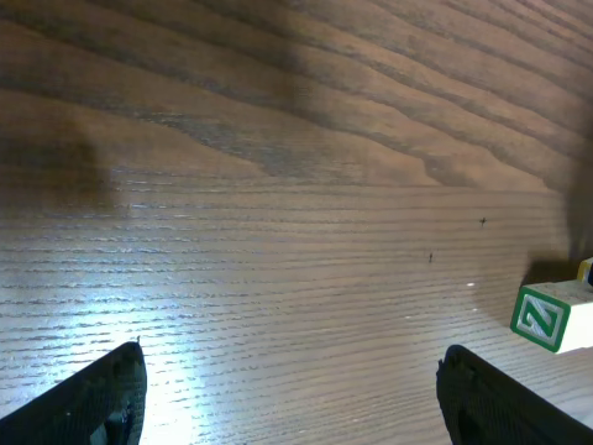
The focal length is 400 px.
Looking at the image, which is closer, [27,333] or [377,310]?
[27,333]

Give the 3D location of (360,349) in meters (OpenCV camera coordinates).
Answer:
(0.030, 0.060, 0.191)

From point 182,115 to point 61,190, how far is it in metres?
0.043

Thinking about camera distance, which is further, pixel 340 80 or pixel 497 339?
pixel 497 339

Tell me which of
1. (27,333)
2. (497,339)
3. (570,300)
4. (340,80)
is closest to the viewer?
(27,333)

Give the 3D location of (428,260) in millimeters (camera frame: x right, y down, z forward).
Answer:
(65, 19, 198)

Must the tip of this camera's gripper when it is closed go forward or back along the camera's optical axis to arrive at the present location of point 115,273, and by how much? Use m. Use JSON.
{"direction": "forward", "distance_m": 0.036}

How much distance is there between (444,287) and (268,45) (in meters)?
0.147

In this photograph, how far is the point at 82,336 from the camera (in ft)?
0.430

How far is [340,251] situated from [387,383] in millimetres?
84

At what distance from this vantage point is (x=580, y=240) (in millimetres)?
261

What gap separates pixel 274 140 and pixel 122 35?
5.8 centimetres

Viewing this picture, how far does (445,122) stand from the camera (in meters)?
0.182

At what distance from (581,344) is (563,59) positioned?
157mm

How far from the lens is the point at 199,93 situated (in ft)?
0.426

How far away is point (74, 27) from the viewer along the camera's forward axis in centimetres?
11.0

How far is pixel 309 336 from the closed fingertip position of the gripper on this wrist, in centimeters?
8.2

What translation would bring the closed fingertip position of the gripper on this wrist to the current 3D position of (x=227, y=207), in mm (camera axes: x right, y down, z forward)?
(-23, -39, 49)

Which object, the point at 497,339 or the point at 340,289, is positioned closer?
the point at 340,289

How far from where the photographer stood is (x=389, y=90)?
0.164 m

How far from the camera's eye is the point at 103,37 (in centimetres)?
11.4

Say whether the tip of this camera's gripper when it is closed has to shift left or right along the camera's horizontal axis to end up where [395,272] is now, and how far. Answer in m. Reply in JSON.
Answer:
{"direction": "right", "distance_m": 0.049}

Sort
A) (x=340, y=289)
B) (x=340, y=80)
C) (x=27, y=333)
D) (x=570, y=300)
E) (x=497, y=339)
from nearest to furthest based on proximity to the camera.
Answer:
(x=27, y=333)
(x=340, y=80)
(x=340, y=289)
(x=570, y=300)
(x=497, y=339)

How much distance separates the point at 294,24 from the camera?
0.139 meters

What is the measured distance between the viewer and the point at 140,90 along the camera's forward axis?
0.399 ft

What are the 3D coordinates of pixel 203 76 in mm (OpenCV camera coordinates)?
(-30, -47, 129)

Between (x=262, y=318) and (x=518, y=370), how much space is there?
7.81 inches
